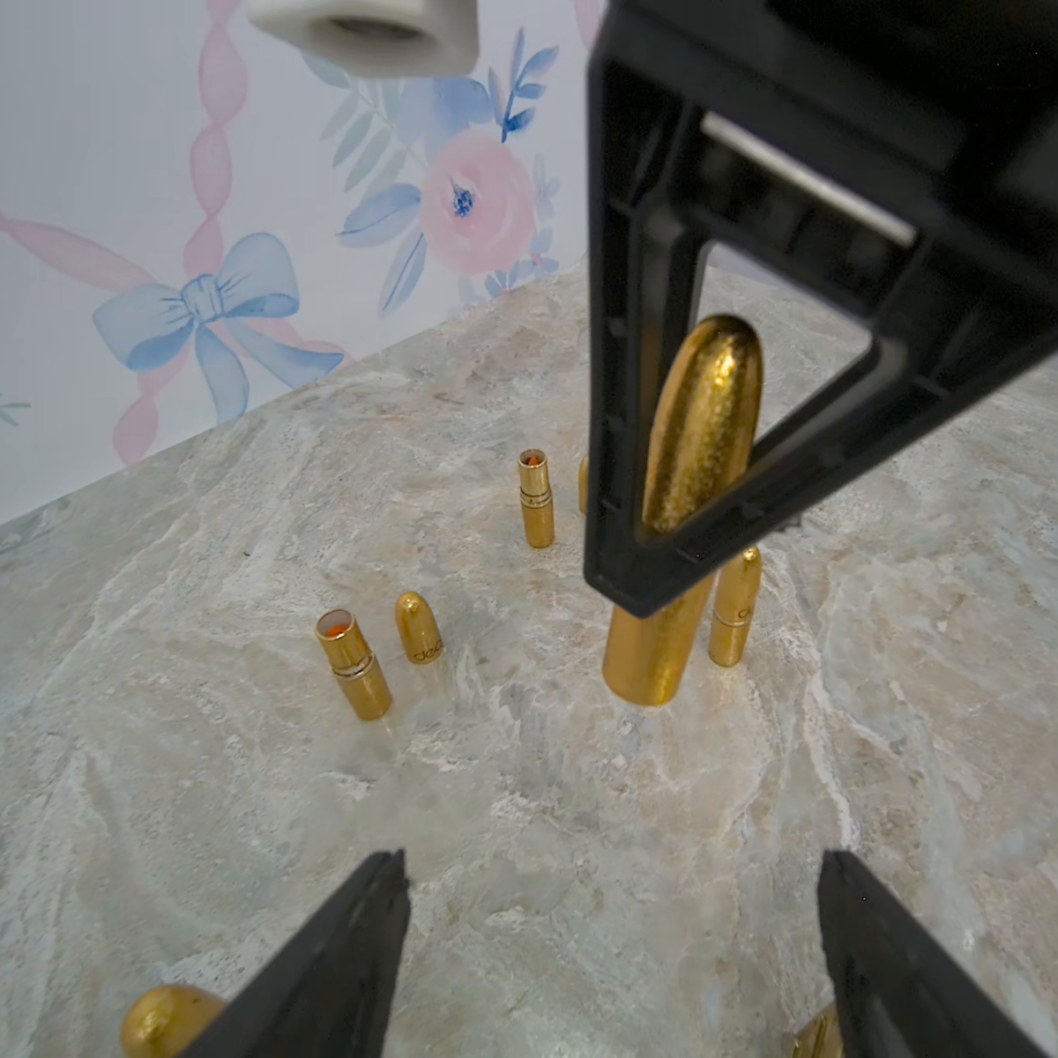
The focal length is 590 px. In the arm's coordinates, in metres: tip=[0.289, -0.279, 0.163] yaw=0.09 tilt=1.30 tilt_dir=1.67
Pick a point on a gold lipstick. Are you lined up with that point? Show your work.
Gold lipstick: pixel (696, 440)
Going straight down, the gripper lands: below the image
Offset right in the image ≈ 0.015 m
Offset up in the image ≈ 0.050 m
Image right, in the arm's axes = (cos(yaw), sin(yaw)) = (cos(0.09), sin(0.09)) = (0.996, 0.090)
Image up, in the arm's axes = (-sin(yaw), cos(yaw)) = (-0.090, 0.996)
Move = offset right × image right + offset up × image up = 0.015 × (0.996, 0.090) + 0.050 × (-0.090, 0.996) = (0.010, 0.051) m
Target = tip + move = (0.289, -0.279) + (0.010, 0.051) = (0.299, -0.228) m
Length of the move = √(0.010² + 0.051²) = 0.052 m
Lined up (within 0.02 m)? 0.052 ≥ 0.02, so no
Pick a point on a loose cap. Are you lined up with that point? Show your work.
Loose cap: pixel (419, 628)
Going straight down, the gripper lands: below the image
Offset right in the image ≈ -0.103 m
Offset up in the image ≈ 0.156 m
Image right, in the arm's axes = (cos(yaw), sin(yaw)) = (cos(0.09), sin(0.09)) = (0.996, 0.090)
Image up, in the arm's axes = (-sin(yaw), cos(yaw)) = (-0.090, 0.996)
Move = offset right × image right + offset up × image up = -0.103 × (0.996, 0.090) + 0.156 × (-0.090, 0.996) = (-0.117, 0.146) m
Target = tip + move = (0.289, -0.279) + (-0.117, 0.146) = (0.172, -0.133) m
Length of the move = √((-0.117)² + 0.146²) = 0.187 m
Lined up (within 0.02 m)? 0.187 ≥ 0.02, so no
